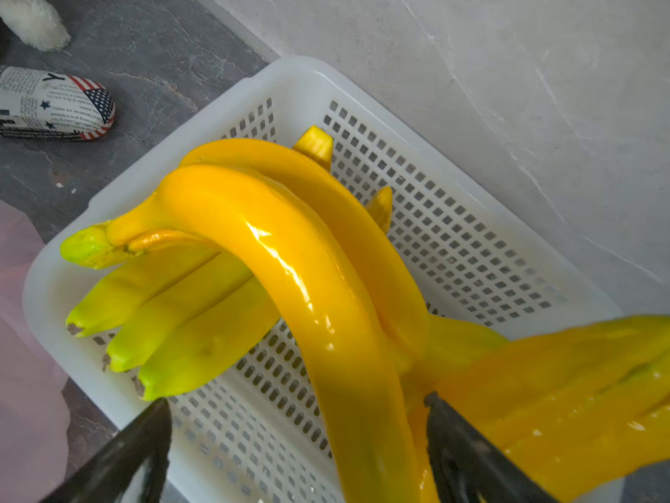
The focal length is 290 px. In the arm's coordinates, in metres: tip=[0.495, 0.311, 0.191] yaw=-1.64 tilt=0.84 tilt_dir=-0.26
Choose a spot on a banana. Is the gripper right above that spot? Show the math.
Banana: at (224, 273)
Where the gripper would land: (266, 381)
Gap right in the image ≈ -0.040 m
Gap up in the image ≈ 0.069 m
Image right, in the arm's axes = (cos(yaw), sin(yaw)) = (cos(-1.64), sin(-1.64)) = (-0.069, -0.998)
Image up, in the arm's axes = (-sin(yaw), cos(yaw)) = (0.998, -0.069)
Move = gap right × image right + gap up × image up = -0.040 × (-0.069, -0.998) + 0.069 × (0.998, -0.069) = (0.072, 0.035) m
New position = tip + move = (0.495, 0.311) + (0.072, 0.035) = (0.567, 0.346) m
Length of the move = √(0.072² + 0.035²) = 0.080 m
Lined up (within 0.02 m)? 0.080 ≥ 0.02, so no
